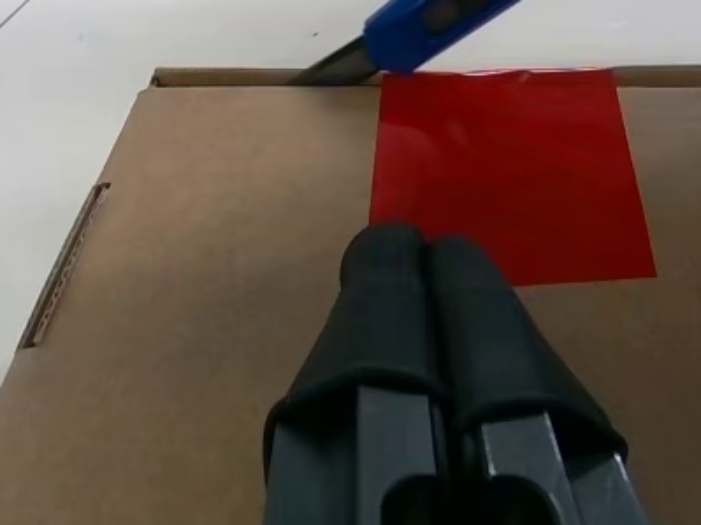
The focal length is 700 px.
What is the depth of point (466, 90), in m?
0.138
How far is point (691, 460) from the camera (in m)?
0.089
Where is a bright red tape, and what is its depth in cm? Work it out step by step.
Position in the image: (512, 162)
Edges: (374, 181), (635, 175)
Size in the image = √((635 − 374)² + (181 − 175)²) = 261 px
Real size ≈ 4.6 cm
Distance from the camera = focal length × real size / size in the image = 700 × 4.6 / 261 = 12.3 cm
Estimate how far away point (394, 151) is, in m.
0.131
